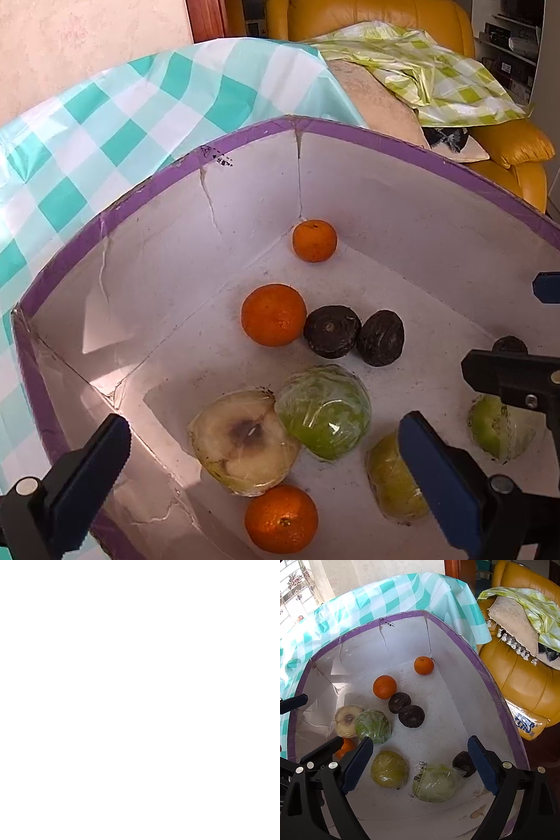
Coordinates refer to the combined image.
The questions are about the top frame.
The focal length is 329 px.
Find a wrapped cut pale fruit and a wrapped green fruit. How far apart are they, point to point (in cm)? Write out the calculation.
Wrapped cut pale fruit: pixel (243, 443), depth ≈ 17.1 cm
Wrapped green fruit: pixel (324, 411), depth ≈ 16.5 cm
Offset across the image ≈ 4.7 cm
Depth offset = 17.1 − 16.5 = 0.6 cm
Total distance = √(offset across the image² + depth offset²) = √(4.7² + 0.6²) = 4.7 cm
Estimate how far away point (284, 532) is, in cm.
14.8
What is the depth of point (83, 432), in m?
0.129
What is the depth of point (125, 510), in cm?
10.8
